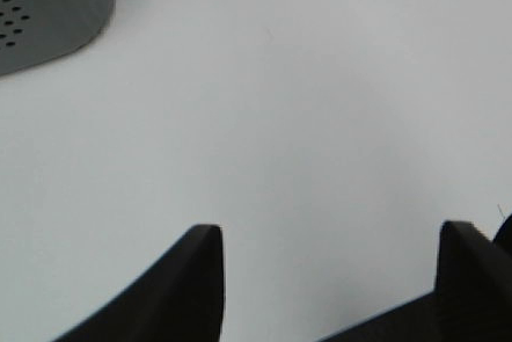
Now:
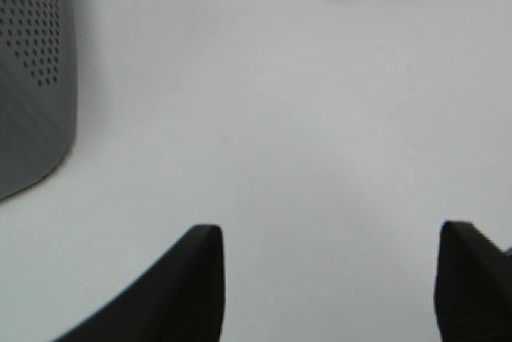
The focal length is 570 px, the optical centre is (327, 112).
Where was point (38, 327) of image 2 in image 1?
[72, 198]
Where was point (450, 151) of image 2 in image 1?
[507, 84]
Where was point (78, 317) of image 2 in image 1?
[112, 194]
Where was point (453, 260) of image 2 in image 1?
on the gripper
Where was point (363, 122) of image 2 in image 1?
[419, 38]
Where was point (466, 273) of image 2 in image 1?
on the gripper
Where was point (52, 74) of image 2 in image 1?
out of view
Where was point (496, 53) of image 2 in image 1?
out of view
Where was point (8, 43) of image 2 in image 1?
out of view
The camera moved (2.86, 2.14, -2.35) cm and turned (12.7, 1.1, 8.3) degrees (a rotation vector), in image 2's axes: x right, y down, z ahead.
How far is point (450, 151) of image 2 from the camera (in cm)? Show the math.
Match in image 1: (507, 84)
Lens distortion: small
Corrected for the turn = (507, 84) rotated by (-12.7, -1.1, -8.3) degrees = (500, 185)
Parallax in x = 500 - 450 = 50 px
Pixels from centre = 500 - 327 = 173 px
Depth = (focal length · move right - pixels from centre · move ahead) / parallax = (570 · 2.86 - 173 · (-2.35)) / 50 = (1630.2 - (-406.55)) / 50 = 2036.75 / 50 = 40.7 cm
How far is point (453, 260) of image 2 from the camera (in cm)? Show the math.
Match in image 1: it moves with the camera, so can't triangulate
Depth by eye ≈ 10.7 cm
